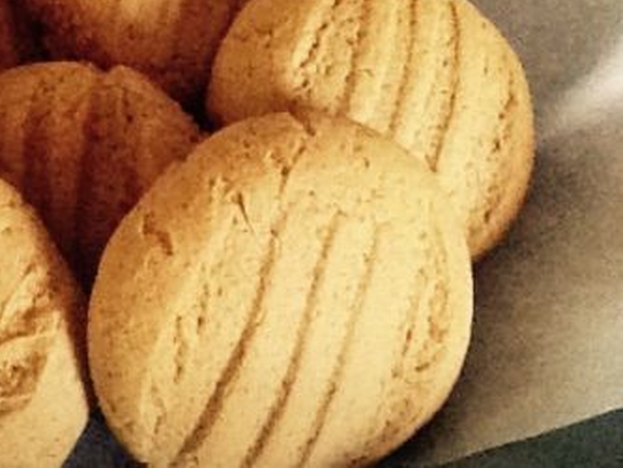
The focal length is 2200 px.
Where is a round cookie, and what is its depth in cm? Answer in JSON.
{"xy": [391, 77], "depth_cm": 34.6}
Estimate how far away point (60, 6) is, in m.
0.37
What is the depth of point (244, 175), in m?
0.32
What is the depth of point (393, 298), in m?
0.32
